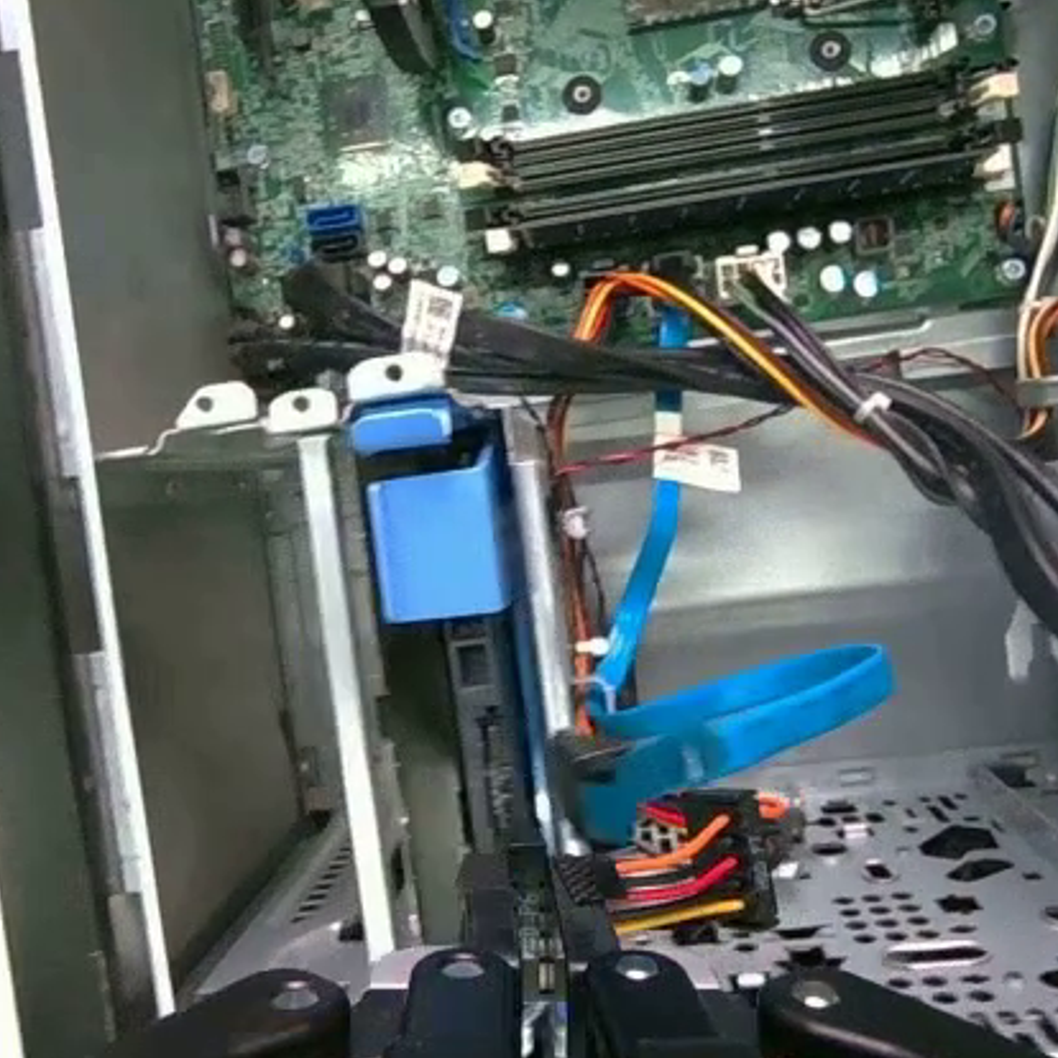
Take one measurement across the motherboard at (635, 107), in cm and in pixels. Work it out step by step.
Real size ≈ 24.3 cm
Edges: (208, 107), (1010, 107)
Size in the image = 1010 − 208 = 802 px
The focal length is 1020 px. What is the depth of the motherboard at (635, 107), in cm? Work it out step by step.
Depth = focal length × real size ÷ size in the image = 1020 × 24.3 ÷ 802 = 30.9 cm
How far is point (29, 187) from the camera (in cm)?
17.9
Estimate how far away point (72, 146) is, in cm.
23.0
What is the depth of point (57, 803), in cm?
17.8
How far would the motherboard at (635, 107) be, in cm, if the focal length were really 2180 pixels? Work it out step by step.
Depth = focal length × real size ÷ size in the image = 2180 × 24.3 ÷ 802 = 66.1 cm
